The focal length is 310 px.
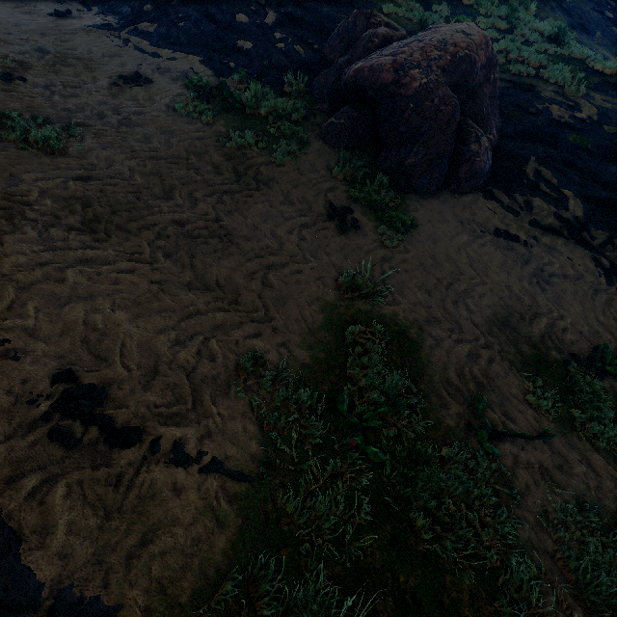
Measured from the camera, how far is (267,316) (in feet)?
11.0

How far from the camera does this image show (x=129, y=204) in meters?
4.00

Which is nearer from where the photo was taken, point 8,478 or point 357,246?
point 8,478

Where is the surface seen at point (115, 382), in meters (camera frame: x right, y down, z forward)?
(-1.24, 0.47, 1.98)

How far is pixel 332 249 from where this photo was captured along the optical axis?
15.8 feet

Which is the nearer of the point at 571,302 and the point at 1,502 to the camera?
the point at 1,502

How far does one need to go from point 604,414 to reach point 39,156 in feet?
26.2

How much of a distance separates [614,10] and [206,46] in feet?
64.7

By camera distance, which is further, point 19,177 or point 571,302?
point 571,302

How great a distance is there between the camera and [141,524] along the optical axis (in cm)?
142

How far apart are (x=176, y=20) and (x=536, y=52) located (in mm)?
11384

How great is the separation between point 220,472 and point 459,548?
169 centimetres

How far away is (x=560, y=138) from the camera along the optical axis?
767 cm

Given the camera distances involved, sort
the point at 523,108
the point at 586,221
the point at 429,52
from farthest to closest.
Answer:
the point at 523,108 → the point at 586,221 → the point at 429,52

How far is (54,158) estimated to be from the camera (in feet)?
13.9

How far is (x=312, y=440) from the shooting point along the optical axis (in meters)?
2.28

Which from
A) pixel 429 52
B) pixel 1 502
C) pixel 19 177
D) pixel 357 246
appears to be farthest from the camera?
pixel 429 52

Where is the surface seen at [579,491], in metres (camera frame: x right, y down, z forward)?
(2.62, 1.77, 2.98)

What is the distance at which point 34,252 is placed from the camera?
2732 mm

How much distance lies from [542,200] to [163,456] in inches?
339

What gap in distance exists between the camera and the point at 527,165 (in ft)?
24.1

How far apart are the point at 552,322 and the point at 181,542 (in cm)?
590

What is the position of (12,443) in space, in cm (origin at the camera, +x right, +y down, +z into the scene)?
(-137, 62, 142)
